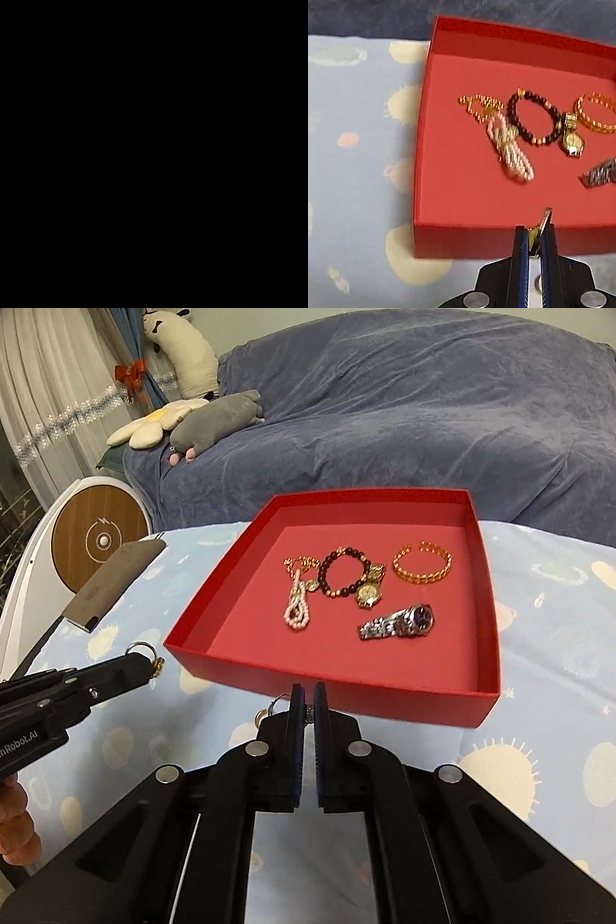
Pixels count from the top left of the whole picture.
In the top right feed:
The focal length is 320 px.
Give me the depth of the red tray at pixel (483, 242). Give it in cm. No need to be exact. 19
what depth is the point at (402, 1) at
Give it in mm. 716
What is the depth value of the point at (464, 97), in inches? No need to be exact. 12
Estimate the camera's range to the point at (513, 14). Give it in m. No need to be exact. 0.73
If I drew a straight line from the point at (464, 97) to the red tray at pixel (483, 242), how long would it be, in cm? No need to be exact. 16
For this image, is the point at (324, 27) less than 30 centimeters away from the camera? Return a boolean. false
